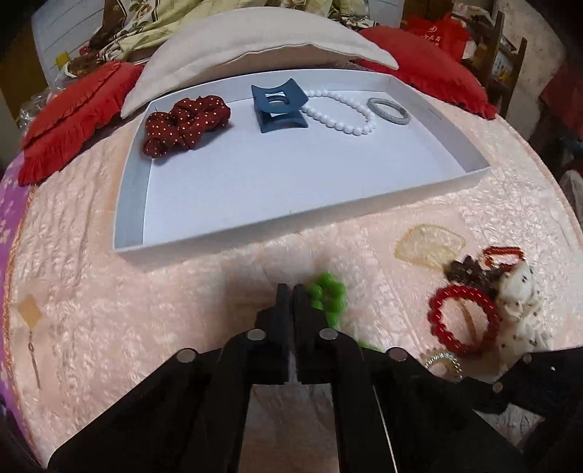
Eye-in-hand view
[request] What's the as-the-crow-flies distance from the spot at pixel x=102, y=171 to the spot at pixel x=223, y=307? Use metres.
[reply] Estimated: 0.215 meters.
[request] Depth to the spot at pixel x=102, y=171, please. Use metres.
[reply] Roughly 0.180 meters.
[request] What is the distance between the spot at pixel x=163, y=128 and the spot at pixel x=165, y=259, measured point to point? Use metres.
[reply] Around 0.121 meters.
